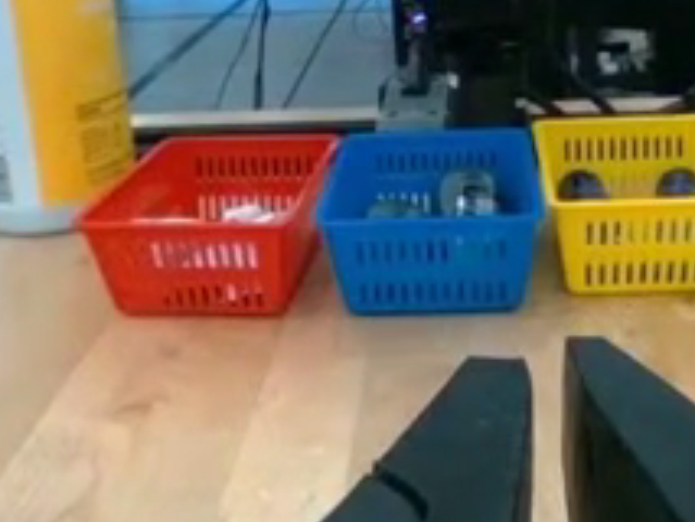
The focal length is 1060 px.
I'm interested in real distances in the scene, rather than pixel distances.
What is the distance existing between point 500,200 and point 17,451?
30.2 cm

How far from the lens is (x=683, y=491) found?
2.82 inches

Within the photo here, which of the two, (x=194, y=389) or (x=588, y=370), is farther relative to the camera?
(x=194, y=389)

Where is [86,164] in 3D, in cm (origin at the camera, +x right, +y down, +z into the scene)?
(-16.5, -6.3, 69.0)

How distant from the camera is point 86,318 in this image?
0.580 m

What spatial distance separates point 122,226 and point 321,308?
0.360ft

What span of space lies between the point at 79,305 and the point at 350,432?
20.9 cm

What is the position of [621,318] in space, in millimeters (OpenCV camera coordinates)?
(138, 28, 524)

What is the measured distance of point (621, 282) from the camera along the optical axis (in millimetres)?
542

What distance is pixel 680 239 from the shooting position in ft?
1.719

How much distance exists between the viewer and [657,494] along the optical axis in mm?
72

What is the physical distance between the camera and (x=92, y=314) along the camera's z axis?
0.579 meters

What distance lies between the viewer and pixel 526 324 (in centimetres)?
52.7

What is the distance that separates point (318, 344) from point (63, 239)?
0.234m

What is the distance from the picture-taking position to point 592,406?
89 millimetres

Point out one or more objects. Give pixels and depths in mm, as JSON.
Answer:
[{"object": "red basket", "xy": [210, 233], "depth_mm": 536}]

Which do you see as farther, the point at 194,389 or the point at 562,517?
the point at 194,389
